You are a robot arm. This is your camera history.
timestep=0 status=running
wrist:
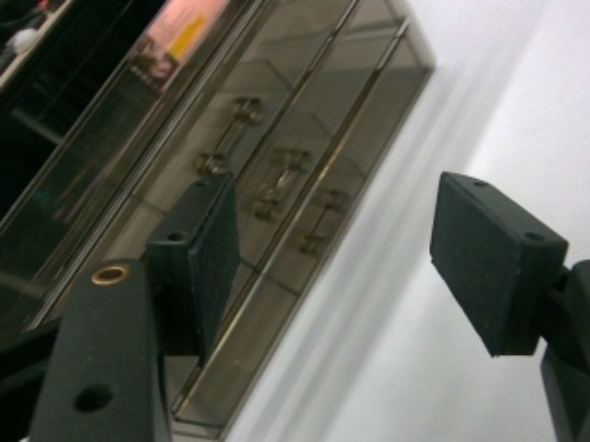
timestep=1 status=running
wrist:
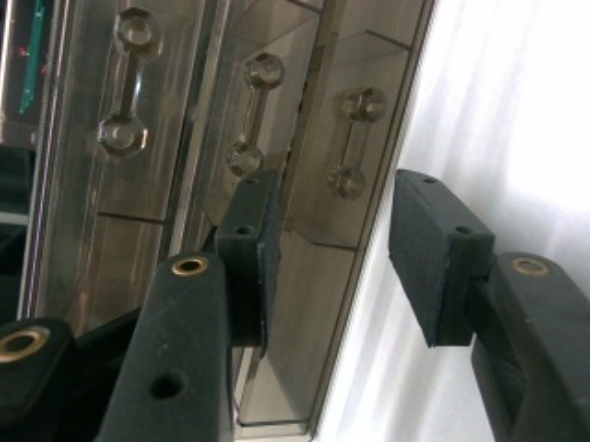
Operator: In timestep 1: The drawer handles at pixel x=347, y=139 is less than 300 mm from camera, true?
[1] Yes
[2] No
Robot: 1
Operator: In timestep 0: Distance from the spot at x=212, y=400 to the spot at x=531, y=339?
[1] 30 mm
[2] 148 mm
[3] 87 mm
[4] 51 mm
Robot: 2
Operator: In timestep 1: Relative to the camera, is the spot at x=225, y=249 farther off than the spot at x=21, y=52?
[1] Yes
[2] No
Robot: 2
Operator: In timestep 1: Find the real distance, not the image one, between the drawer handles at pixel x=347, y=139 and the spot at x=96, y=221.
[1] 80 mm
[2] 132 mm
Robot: 1
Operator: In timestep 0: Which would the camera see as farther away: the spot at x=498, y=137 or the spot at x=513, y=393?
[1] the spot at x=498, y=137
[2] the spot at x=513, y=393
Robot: 1
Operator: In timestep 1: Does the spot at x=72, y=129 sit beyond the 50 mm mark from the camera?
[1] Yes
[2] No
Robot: 1
